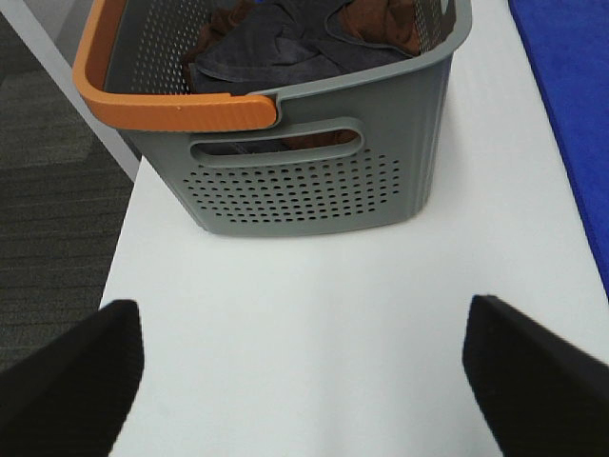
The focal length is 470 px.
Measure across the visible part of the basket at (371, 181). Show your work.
Real span ≈ 22.7 cm
Edges: (99, 118), (440, 118)
Apparent span = 440 − 99 = 341 px
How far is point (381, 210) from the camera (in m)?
0.41
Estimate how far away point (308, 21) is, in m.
0.51
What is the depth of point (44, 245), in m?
1.32
